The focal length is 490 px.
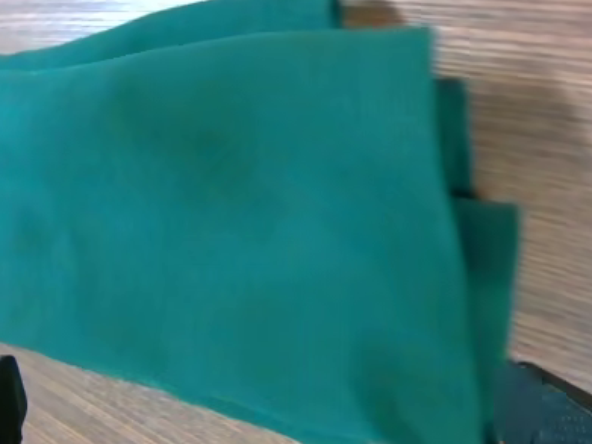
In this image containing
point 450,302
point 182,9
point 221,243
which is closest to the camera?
point 450,302

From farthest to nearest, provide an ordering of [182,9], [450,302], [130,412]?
[130,412] → [182,9] → [450,302]

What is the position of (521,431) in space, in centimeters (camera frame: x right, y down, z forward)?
(4.0, 3.7, 9.1)

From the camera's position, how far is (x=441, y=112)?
16.5cm

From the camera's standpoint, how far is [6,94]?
218 mm

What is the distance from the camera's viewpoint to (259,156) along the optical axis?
6.43 inches

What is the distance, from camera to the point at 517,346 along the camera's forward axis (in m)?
0.163

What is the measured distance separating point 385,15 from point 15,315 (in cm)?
21.4

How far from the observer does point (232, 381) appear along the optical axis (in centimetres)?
18.3

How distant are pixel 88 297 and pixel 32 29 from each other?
0.530ft

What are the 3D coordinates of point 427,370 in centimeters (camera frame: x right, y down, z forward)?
(4.0, 4.6, 15.5)

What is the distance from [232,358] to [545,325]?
4.17 inches

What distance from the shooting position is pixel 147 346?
198 mm

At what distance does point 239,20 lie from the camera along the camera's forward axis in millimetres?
188

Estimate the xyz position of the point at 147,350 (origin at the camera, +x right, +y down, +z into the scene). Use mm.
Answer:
(-60, 52, 198)

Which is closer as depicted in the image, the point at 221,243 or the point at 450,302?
the point at 450,302

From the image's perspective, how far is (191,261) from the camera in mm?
184

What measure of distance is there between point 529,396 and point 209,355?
0.123m

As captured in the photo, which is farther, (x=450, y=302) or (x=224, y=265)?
(x=224, y=265)

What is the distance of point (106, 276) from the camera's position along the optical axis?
0.666 feet

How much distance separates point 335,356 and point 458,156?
7.8cm

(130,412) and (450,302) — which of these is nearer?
(450,302)

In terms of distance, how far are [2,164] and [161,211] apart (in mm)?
98
